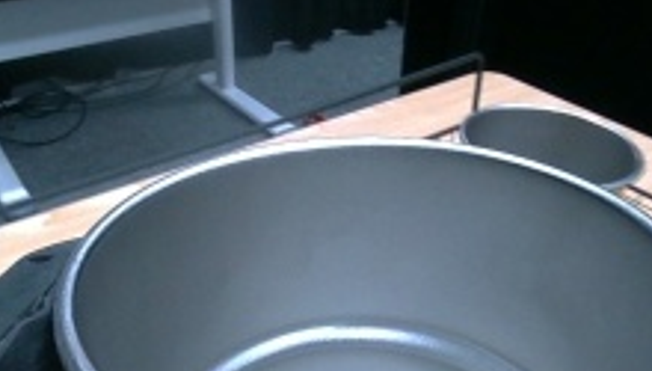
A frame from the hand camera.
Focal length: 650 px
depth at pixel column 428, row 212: 11.4cm
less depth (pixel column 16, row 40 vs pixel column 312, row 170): Pixel column 312, row 170
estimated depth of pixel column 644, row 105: 120.0cm
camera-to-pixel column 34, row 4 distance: 158.6cm
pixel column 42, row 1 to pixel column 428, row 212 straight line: 171.2cm
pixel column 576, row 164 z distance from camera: 34.6cm
